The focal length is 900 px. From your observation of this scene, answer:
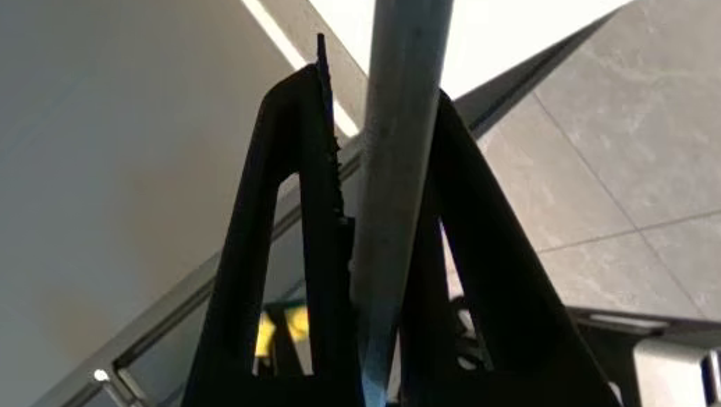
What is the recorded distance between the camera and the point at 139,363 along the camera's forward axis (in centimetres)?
72.3

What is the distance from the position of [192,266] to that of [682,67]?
1.221m

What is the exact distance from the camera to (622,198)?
78.57 inches

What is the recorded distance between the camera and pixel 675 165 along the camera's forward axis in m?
1.830

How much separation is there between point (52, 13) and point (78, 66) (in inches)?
1.92

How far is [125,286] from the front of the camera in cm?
71.2

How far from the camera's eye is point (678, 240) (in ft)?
6.425

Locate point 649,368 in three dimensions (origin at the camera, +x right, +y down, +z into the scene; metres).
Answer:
(0.195, 0.111, 0.650)

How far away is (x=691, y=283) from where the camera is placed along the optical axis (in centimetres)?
201.1

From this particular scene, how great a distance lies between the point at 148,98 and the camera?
2.414 ft

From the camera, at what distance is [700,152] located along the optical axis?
1768 millimetres

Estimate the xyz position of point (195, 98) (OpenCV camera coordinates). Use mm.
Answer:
(-142, -90, 756)

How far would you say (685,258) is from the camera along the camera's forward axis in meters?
1.975

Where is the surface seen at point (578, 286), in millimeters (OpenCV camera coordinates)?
(521, 197, 2287)
